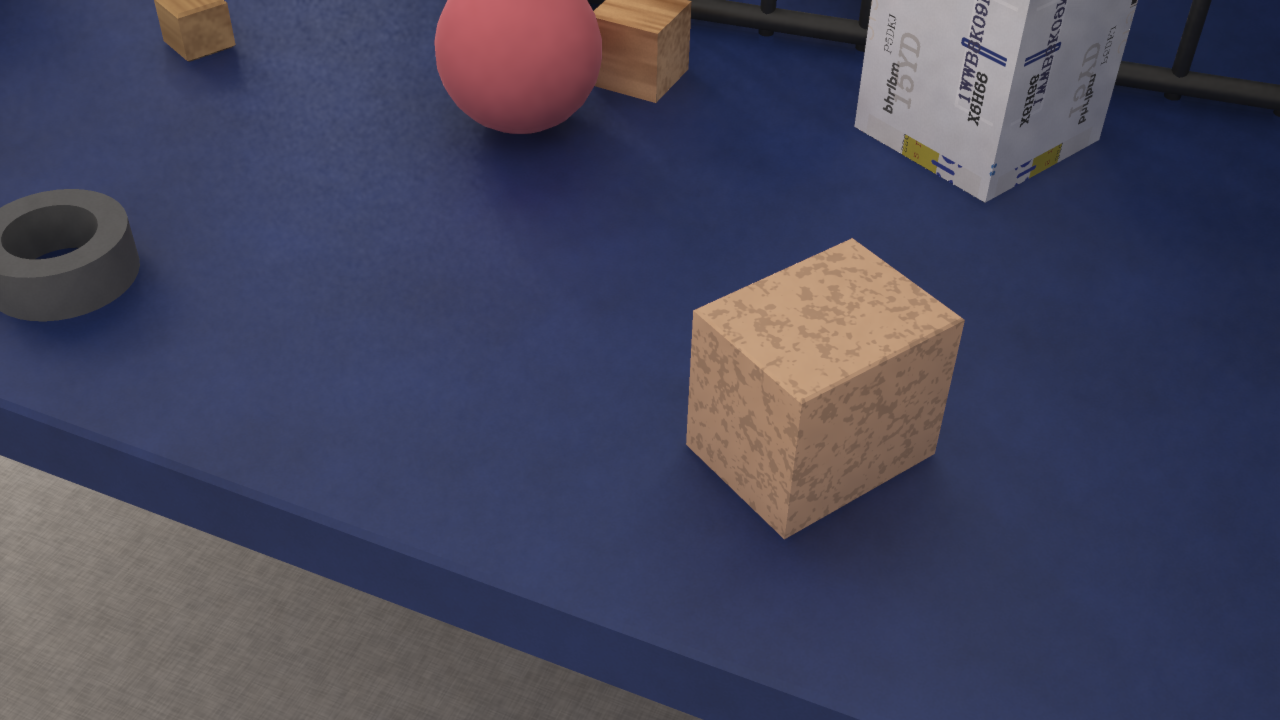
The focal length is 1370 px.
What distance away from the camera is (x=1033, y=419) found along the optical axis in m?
0.440

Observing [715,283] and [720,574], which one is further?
[715,283]

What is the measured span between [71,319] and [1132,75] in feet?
1.432

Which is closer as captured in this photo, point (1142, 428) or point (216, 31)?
point (1142, 428)

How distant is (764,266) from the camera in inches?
19.61

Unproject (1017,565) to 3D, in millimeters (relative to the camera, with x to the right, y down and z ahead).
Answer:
(109, 59, 394)

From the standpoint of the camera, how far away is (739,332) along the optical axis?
1.259 ft

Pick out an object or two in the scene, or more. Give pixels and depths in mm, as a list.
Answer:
- box (819, 383): 368 mm
- cube (195, 26): 594 mm

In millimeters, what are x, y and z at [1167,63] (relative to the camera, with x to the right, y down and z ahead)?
(237, -133, 614)

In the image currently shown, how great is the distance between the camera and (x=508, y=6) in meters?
0.515

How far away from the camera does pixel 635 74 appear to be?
578 mm

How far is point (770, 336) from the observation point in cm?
38.3

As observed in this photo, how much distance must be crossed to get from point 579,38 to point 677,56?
7.4 centimetres

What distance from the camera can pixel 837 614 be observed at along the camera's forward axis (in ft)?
1.248

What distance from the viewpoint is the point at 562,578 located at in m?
0.388

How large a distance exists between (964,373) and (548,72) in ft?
0.636

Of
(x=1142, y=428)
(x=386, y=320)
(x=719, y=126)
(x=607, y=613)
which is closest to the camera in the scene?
(x=607, y=613)
